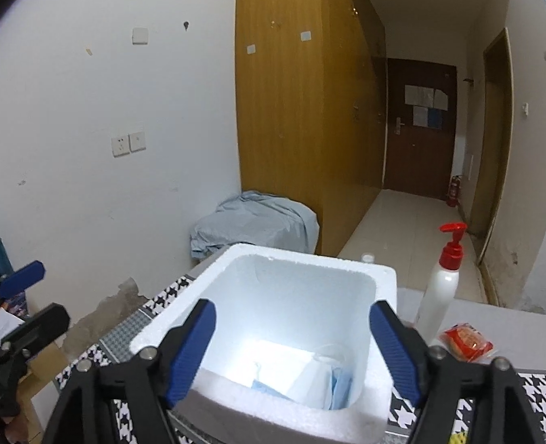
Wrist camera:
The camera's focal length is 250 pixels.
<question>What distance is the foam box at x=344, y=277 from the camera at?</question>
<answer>Looks like 22.5cm.</answer>
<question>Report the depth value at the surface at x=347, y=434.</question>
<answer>Its depth is about 8.5cm.</answer>
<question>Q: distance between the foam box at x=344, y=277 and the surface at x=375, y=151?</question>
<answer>Just about 276.6cm.</answer>
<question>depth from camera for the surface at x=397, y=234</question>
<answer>Close to 216.1cm.</answer>
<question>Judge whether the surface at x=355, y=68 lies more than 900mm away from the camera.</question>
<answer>yes</answer>
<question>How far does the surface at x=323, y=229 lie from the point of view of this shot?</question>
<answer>Approximately 147.8cm.</answer>
